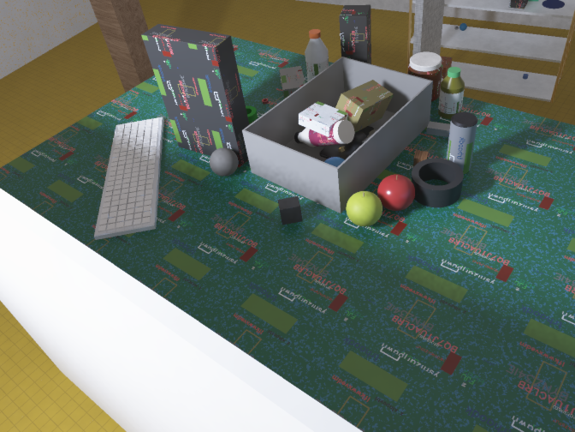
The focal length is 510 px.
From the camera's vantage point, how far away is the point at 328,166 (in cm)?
100.3

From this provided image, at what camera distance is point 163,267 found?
1.025 metres

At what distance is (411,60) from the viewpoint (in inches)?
50.64

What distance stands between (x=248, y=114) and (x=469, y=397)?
2.933ft

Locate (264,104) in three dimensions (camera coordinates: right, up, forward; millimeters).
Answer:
(-63, 312, 1422)

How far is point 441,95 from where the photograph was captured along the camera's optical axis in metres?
1.244

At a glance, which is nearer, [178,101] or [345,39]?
[178,101]

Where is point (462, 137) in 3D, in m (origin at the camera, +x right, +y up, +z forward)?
(0.361, 0.161, 1.038)

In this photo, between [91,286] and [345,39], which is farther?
[345,39]

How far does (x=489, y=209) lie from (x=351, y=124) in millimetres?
348

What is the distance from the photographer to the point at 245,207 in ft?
3.684

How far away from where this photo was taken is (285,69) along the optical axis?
1491 mm

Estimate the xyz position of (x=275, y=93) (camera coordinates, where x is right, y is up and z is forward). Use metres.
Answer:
(-0.033, 0.348, 1.456)

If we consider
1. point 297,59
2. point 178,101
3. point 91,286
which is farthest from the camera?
point 297,59

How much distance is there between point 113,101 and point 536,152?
1.173 metres

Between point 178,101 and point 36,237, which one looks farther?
point 178,101

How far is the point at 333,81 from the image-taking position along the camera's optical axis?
52.05 inches

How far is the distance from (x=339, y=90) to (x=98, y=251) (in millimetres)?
729

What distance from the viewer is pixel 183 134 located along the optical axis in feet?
4.183

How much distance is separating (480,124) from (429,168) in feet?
0.821

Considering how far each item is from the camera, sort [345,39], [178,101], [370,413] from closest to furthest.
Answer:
[370,413] → [178,101] → [345,39]

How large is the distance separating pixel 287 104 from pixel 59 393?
1.266 metres

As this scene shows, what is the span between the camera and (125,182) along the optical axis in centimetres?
121.5
